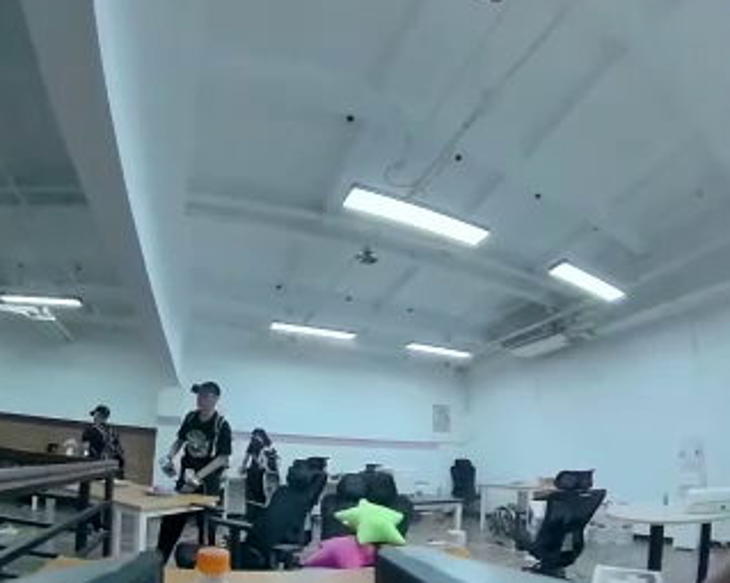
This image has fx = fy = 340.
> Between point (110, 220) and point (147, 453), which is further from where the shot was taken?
point (147, 453)
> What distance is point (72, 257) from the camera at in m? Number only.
3.5
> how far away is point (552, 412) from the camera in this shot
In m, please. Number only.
5.4
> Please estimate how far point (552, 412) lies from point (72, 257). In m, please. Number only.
7.5
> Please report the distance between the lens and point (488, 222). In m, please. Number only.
4.2
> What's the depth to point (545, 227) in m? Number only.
4.2
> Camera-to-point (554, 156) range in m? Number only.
3.3
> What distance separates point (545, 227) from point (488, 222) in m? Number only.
0.7
